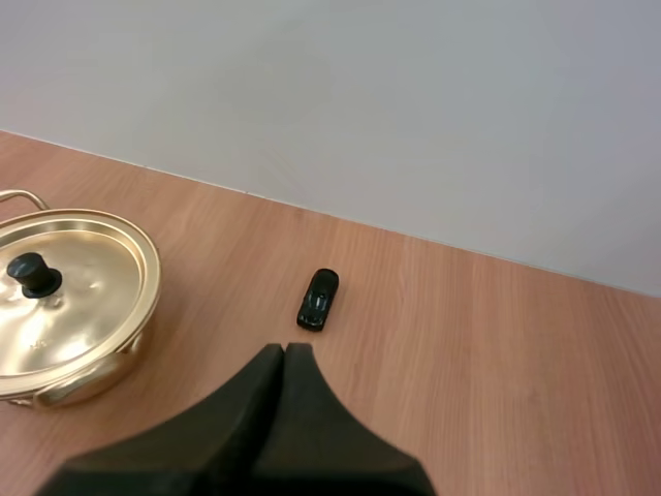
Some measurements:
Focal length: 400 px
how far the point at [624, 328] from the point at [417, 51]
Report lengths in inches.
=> That's roughly 14.4 in.
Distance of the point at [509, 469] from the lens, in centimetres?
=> The depth is 32.3 cm.
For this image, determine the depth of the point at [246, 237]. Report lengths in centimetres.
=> 45.6 cm, roughly.
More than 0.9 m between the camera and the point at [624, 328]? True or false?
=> False
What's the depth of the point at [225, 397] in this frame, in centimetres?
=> Maybe 8.0 cm.
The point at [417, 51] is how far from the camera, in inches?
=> Its depth is about 13.1 in.
